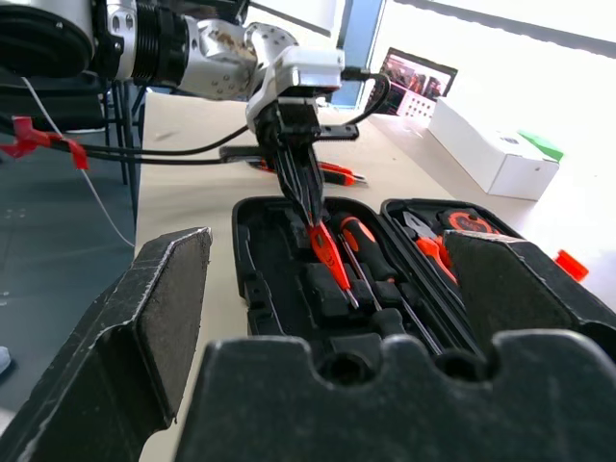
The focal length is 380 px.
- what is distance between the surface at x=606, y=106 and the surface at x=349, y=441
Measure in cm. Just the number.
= 89.5
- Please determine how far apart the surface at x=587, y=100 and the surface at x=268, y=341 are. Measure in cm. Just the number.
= 90.9
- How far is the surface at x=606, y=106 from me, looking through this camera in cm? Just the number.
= 69.5
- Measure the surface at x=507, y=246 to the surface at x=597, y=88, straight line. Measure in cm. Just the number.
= 86.0
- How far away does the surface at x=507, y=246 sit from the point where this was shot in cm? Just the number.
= 7.5
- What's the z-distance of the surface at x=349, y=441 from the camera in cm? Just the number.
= 4.1
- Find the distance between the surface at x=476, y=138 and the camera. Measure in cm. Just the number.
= 55.4
